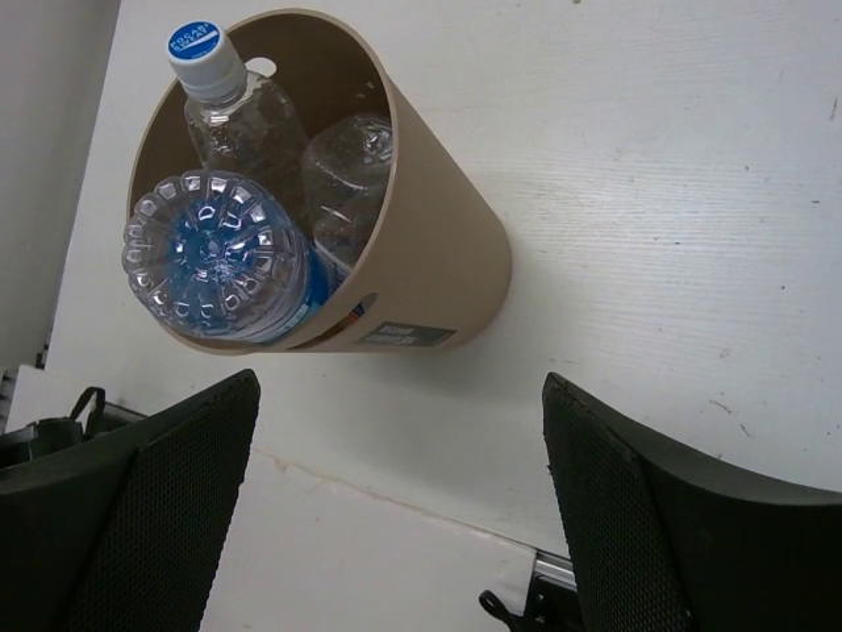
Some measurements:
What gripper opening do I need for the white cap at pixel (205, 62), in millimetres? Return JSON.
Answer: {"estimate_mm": 30}
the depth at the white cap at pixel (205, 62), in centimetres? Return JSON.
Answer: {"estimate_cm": 23.6}
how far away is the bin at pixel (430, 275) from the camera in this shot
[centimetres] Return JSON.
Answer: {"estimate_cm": 31.0}
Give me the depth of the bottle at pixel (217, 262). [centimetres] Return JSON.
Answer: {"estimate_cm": 18.9}
